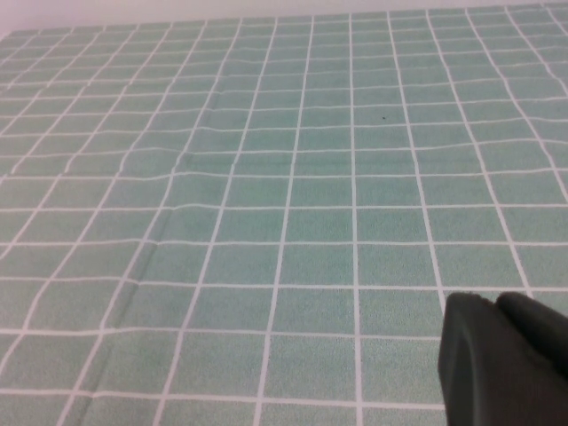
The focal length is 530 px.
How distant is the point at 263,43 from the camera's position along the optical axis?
0.606 m

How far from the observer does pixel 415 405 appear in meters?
0.232

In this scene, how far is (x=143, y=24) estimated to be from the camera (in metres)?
0.707

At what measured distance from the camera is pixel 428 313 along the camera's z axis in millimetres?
271

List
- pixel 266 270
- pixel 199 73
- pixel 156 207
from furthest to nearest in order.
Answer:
pixel 199 73
pixel 156 207
pixel 266 270

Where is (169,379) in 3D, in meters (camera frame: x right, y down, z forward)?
(-0.053, 0.076, 0.259)

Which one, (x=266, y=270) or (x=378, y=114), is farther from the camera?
(x=378, y=114)

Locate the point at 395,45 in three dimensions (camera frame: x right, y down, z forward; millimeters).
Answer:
(118, -180, 554)

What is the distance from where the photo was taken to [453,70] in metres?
0.490

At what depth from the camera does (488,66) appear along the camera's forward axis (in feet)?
1.603

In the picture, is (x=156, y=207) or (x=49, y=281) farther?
(x=156, y=207)

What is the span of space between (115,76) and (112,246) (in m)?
0.292

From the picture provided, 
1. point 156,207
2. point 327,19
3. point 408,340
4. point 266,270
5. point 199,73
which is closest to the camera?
point 408,340

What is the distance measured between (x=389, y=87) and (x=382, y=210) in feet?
0.590

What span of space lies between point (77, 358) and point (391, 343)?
0.158 m

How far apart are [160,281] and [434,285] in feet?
0.507

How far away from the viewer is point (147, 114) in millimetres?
492

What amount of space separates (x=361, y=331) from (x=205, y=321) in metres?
0.082

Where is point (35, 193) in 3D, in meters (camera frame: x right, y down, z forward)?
(-0.184, -0.021, 0.405)

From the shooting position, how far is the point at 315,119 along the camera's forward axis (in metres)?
0.450

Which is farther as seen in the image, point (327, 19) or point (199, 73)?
point (327, 19)

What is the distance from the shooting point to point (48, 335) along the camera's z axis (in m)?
0.290

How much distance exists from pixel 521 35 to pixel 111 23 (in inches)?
19.79
